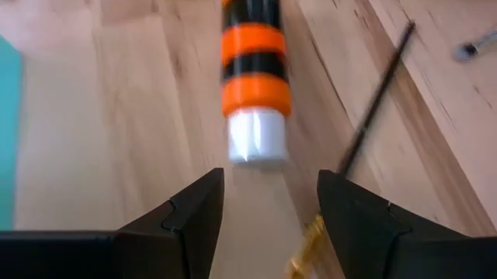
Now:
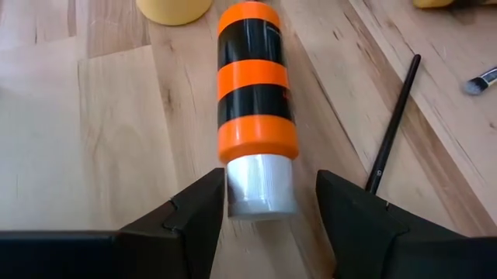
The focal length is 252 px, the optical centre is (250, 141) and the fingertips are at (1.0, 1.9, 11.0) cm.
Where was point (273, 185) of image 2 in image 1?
[267, 136]
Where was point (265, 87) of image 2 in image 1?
[263, 49]
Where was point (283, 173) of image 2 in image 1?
[276, 126]
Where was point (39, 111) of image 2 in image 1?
[62, 75]
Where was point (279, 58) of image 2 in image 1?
[277, 22]
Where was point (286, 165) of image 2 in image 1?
[280, 119]
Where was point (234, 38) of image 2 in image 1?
[235, 2]
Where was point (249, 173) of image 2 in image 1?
[247, 126]
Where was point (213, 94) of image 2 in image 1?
[218, 61]
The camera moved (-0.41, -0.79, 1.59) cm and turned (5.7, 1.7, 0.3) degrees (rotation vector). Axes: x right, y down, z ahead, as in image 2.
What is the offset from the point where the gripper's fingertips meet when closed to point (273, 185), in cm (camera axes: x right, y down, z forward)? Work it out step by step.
Same point in image 1: (267, 136)
Lens distortion: small
With the camera's turn undone = (267, 136) rotated by (-5.7, -1.7, -0.3) degrees = (260, 161)
Shift in y = 161 - 185 = -24 px
Pixels from centre = 161 - 141 = 20 px
Depth = (focal length · move down - pixels from centre · move ahead) / shift = (252 · (-0.79) - 20 · 1.59) / (-24) = (-199.08 - 31.8) / (-24) = -230.88 / (-24) = 9.6 cm
Right of the camera = (x - centre x) · depth / focal length = (273 - 250) · 9.6 / 252 = 0.9 cm
Down from the camera = (y - centre y) · depth / focal length = (185 - 141) · 9.6 / 252 = 1.7 cm
From the fingertips = (right, down, depth) - fingertips = (0.9, 1.7, 9.6) - (1.0, 1.9, 11.0) = (-0.1, -0.2, -1.4) cm
Between the fingers? yes
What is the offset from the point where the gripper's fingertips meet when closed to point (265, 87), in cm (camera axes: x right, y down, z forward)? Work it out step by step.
Same point in image 1: (263, 49)
Lens distortion: small, but the point shifts too little to triangulate reliably
Estimated depth ≈ 10.0 cm
Right of the camera = (x - centre x) · depth / focal length = (265 - 250) · 10.0 / 252 = 0.6 cm
Down from the camera = (y - centre y) · depth / focal length = (87 - 141) · 10.0 / 252 = -2.1 cm
From the fingertips = (right, down, depth) - fingertips = (0.6, -2.1, 10.0) - (1.0, 1.9, 11.0) = (-0.4, -4.0, -1.0) cm
Between the fingers? no
